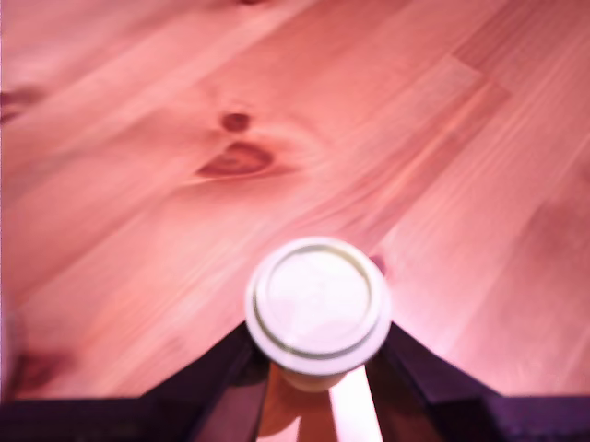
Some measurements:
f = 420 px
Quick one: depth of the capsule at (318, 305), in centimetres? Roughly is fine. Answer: 10 centimetres from the camera.
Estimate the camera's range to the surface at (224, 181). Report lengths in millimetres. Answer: I'd estimate 211 millimetres.
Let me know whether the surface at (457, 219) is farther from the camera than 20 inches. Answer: No.
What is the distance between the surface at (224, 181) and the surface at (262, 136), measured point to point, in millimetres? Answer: Just about 35 millimetres.
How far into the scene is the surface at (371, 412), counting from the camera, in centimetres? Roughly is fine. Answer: About 17 centimetres.
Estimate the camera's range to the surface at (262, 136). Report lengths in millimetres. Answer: Close to 226 millimetres.
